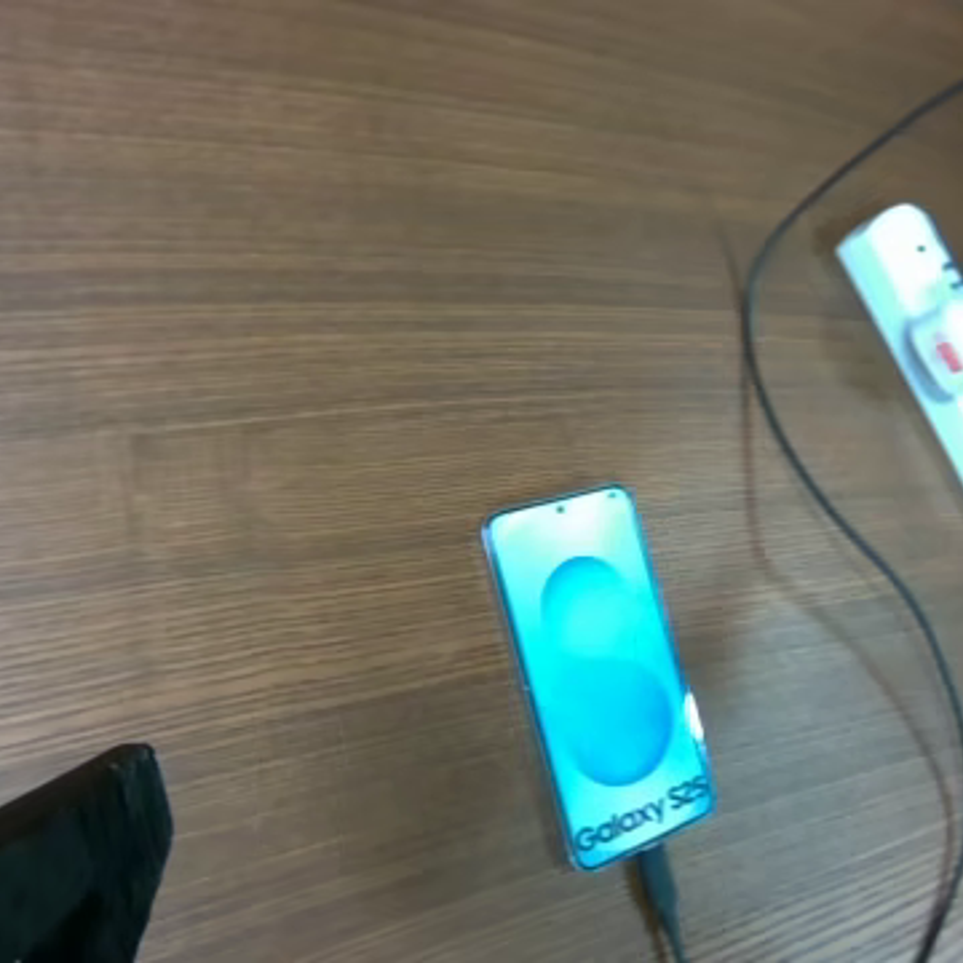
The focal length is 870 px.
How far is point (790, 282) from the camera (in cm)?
46.7
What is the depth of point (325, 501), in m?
0.326
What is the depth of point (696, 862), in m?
0.368
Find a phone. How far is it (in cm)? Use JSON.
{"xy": [608, 694], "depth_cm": 35.7}
